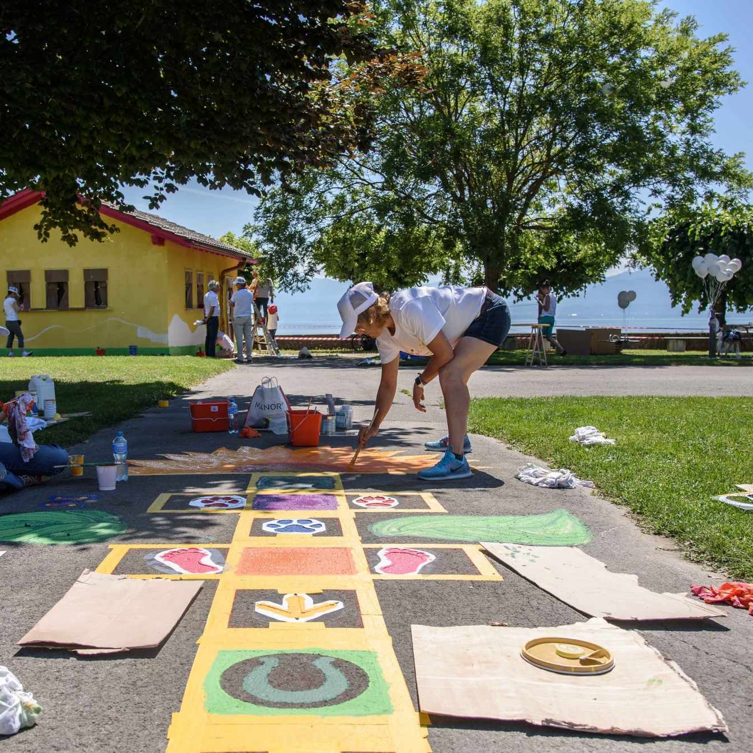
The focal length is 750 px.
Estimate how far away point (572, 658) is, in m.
2.682
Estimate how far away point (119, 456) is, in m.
5.918
